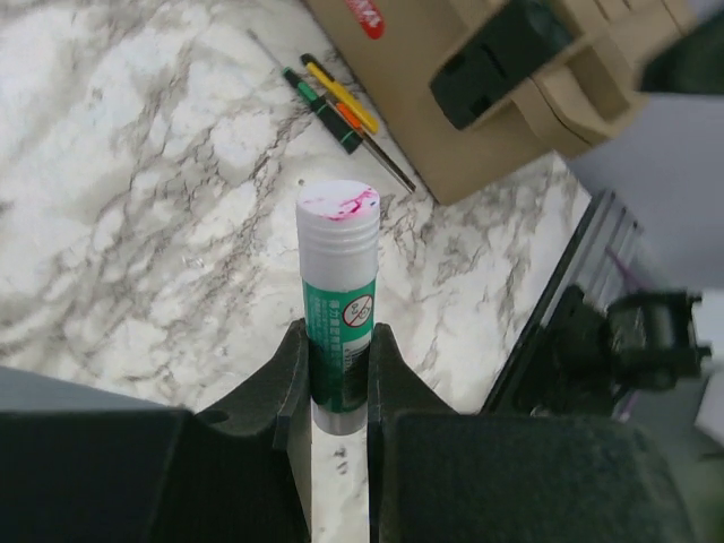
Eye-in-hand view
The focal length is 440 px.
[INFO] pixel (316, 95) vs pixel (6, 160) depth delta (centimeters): 13.4
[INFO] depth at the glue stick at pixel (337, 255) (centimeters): 10.3
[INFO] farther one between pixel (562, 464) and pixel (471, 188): pixel (471, 188)
